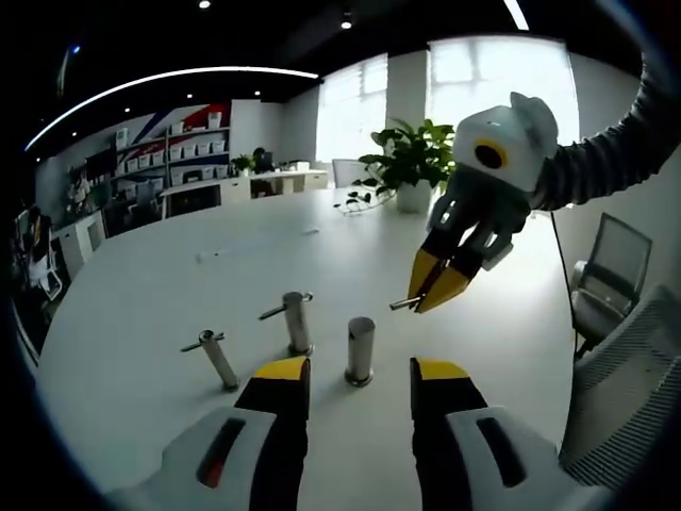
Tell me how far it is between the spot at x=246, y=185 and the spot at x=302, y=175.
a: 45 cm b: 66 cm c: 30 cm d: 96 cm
d

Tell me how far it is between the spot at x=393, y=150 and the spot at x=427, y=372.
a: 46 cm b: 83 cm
b

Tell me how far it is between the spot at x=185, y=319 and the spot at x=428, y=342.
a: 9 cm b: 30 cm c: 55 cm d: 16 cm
b

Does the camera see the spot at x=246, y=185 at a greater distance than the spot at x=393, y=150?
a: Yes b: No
a

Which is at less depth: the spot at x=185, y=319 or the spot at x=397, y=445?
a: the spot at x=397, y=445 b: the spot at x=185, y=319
a

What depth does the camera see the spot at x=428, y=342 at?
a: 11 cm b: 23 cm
b

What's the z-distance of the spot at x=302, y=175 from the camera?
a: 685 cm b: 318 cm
b

